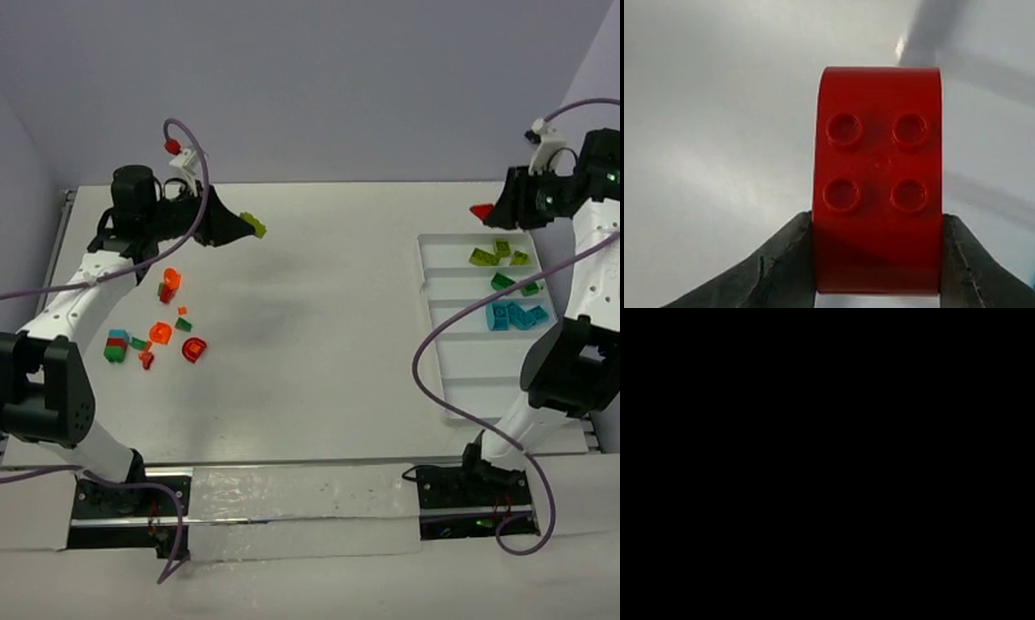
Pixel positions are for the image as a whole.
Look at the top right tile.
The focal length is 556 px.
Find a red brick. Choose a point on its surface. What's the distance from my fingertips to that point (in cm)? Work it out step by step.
Where the fingertips would meet: at (877, 225), depth ≈ 14.9 cm
Red brick: at (880, 175), depth ≈ 13.6 cm
Ahead = object depth - fingertip depth = 13.6 - 14.9 = -1.3 cm
Right of the fingertips ≈ 0.1 cm
Down from the fingertips ≈ -1.4 cm
Distance = sqrt(ahead^2 + right^2 + down^2) = sqrt((-1.3)^2 + 0.1^2 + (-1.4)^2) = 1.9 cm
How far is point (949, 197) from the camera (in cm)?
39.4
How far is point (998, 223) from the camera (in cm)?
38.5
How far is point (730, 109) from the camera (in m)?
0.445
